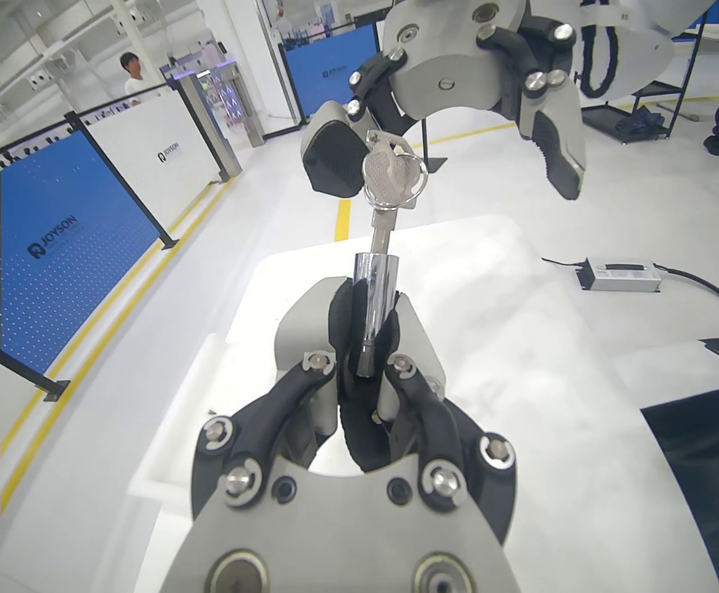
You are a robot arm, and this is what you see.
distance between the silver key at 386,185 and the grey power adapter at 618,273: 145.3 cm
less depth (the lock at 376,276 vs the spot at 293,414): the spot at 293,414
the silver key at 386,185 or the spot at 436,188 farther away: the spot at 436,188
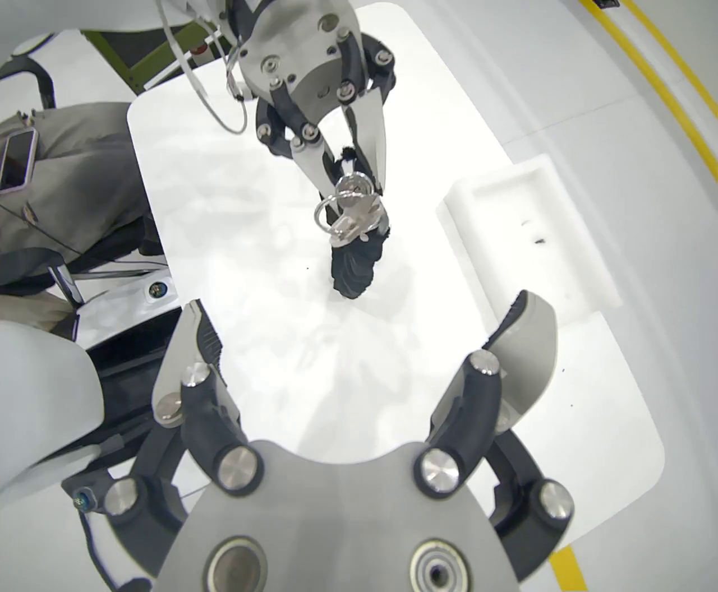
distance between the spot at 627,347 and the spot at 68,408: 163.8 cm
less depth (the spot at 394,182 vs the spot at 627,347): the spot at 394,182
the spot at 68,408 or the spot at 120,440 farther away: the spot at 120,440
